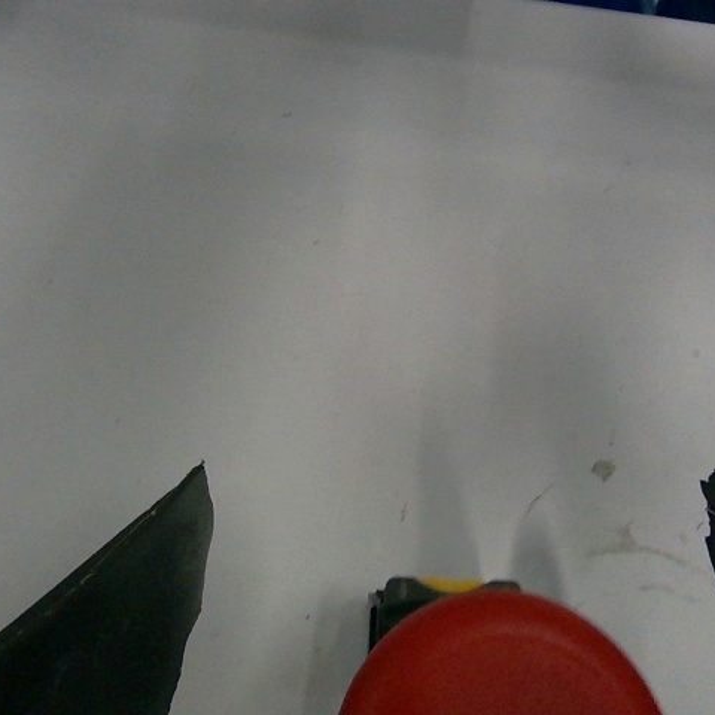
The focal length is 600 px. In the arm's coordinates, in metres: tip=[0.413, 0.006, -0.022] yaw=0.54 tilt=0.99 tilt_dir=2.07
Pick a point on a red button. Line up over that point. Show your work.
Red button: pixel (502, 659)
Spot straight below the gripper: (430, 548)
Offset right in the image ≈ 0.001 m
Offset up in the image ≈ -0.024 m
Image right, in the arm's axes = (cos(yaw), sin(yaw)) = (cos(0.54), sin(0.54)) = (0.858, 0.514)
Image up, in the arm's axes = (-sin(yaw), cos(yaw)) = (-0.514, 0.858)
Move = offset right · image right + offset up · image up = 0.001 · (0.858, 0.514) + (-0.024) · (-0.514, 0.858) = (0.013, -0.020) m
Goal = tip + move = (0.413, 0.006) + (0.013, -0.020) = (0.426, -0.014) m
Distance to move = √(0.013² + (-0.020)²) = 0.024 m
Lined up before the move (within 0.02 m)? 0.024 ≥ 0.02, so no
